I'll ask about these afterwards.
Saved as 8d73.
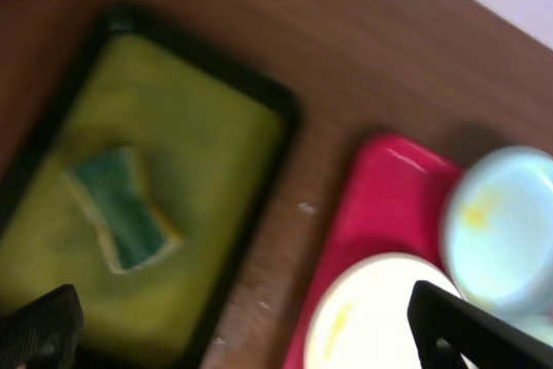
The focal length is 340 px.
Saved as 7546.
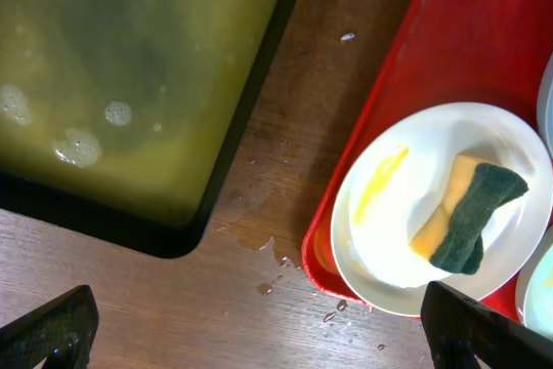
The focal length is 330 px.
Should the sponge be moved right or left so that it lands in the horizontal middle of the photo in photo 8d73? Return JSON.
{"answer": "right"}

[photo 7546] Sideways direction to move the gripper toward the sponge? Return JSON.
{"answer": "right"}

